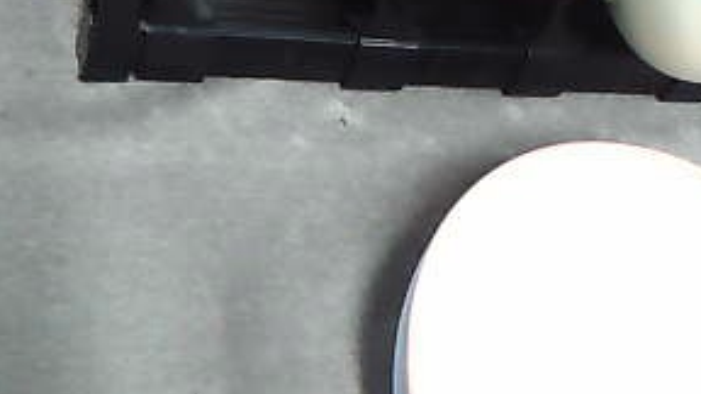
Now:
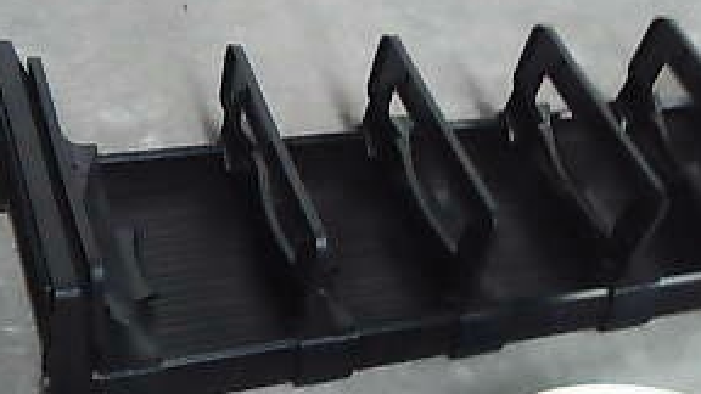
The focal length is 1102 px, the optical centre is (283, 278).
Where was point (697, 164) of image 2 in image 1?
out of view
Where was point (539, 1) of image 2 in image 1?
out of view
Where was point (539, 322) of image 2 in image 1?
[603, 76]
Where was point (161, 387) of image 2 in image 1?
[206, 57]
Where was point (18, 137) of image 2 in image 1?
out of view
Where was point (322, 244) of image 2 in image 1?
out of view
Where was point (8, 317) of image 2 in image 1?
out of view
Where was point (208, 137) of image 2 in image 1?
out of view
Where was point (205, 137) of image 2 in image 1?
out of view
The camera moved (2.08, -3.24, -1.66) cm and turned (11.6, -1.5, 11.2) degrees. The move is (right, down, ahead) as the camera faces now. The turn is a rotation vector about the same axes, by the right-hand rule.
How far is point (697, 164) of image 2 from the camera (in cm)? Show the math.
In image 1: out of view, so can't triangulate
Depth: about 50.9 cm
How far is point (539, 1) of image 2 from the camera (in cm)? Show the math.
In image 1: out of view, so can't triangulate
Depth: about 60.3 cm
